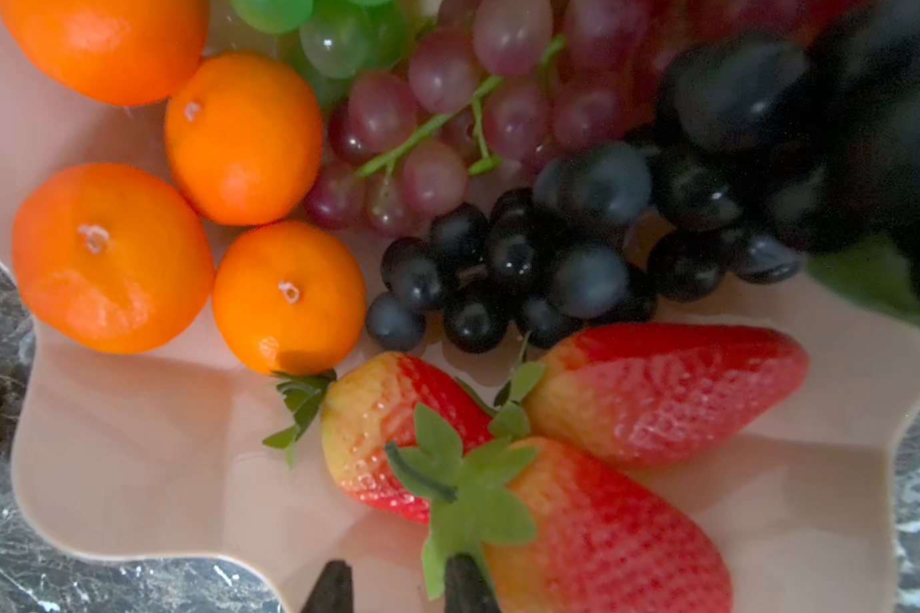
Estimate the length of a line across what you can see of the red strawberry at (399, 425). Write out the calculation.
Actual span ≈ 3.9 cm
Endpoints: (347, 493), (442, 371)
Apparent span = sqrt((442 - 347)^2 + (493 - 371)^2) = 155 px
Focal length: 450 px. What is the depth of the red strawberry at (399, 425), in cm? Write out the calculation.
Depth = focal length * actual span / apparent span = 450 * 3.9 / 155 = 11.3 cm
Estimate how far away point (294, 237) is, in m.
0.121
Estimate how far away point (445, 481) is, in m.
0.106
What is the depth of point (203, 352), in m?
0.138
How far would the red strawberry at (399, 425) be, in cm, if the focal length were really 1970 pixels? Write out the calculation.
Depth = focal length * actual span / apparent span = 1970 * 3.9 / 155 = 49.6 cm
